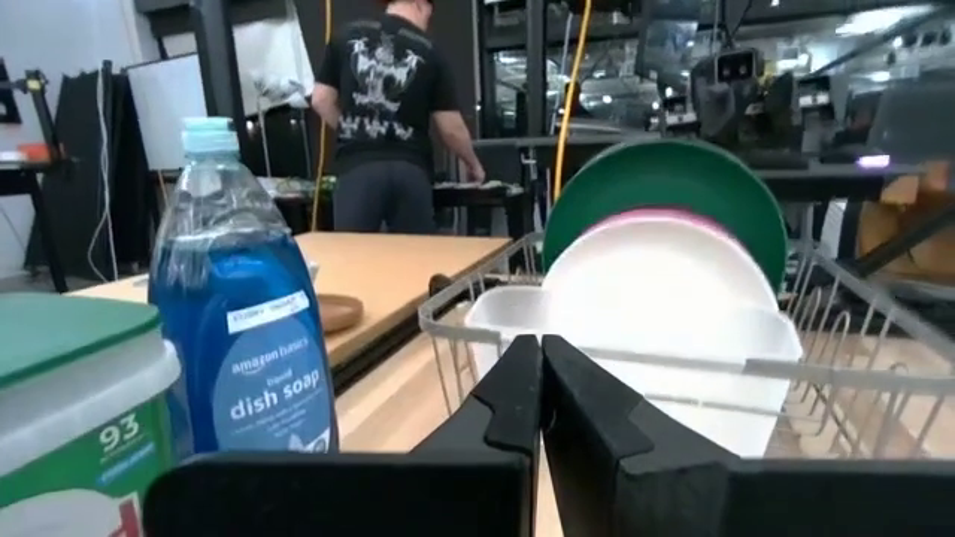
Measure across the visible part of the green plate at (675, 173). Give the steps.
Actual size: about 22.7 cm
Opposite edges: (558, 198), (781, 218)
Size in pixels = sqrt((781 - 558)^2 + (218 - 198)^2) = 224 px
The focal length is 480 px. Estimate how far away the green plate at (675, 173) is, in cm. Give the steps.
Depth = focal length * actual size / size in pixels = 480 * 22.7 / 224 = 48.6 cm
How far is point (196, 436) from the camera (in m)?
0.29
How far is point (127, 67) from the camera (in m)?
3.40
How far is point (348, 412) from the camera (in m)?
0.50
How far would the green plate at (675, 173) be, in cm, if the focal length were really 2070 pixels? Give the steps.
Depth = focal length * actual size / size in pixels = 2070 * 22.7 / 224 = 209.8 cm
